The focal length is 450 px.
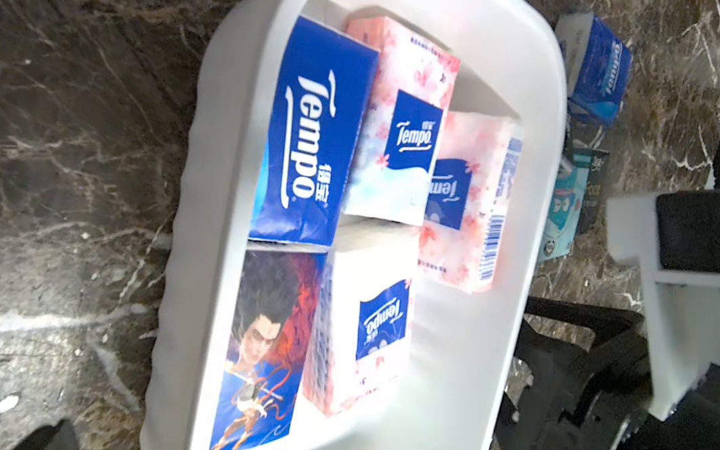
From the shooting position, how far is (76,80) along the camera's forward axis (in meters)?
0.131

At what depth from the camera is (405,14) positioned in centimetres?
17.2

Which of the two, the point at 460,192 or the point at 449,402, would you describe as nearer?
the point at 460,192

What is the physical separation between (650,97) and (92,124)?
1.627ft

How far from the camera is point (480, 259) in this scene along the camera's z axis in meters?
0.203

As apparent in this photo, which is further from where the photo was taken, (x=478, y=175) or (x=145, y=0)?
(x=478, y=175)

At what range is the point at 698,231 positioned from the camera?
191 millimetres

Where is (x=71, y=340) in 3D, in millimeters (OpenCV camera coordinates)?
(-99, 37, 150)

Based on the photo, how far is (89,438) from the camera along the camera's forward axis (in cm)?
16.4

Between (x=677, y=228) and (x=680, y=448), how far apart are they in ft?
0.274

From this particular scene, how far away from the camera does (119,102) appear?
14.1cm

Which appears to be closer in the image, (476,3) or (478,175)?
(476,3)

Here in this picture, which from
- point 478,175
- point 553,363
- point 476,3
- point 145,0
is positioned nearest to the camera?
point 145,0

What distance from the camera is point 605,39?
303 millimetres

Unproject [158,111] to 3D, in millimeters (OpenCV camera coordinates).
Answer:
(-70, -37, 150)

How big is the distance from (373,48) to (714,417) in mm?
192

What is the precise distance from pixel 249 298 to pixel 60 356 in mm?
66

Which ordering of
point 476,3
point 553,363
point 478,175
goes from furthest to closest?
point 553,363 → point 478,175 → point 476,3

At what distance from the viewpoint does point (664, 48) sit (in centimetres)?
45.5

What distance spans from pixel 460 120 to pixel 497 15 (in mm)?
44

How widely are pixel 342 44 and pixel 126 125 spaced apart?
0.252 feet

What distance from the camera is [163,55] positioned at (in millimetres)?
147

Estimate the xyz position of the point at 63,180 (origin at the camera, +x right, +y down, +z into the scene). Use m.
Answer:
(-0.094, -0.013, 0.136)
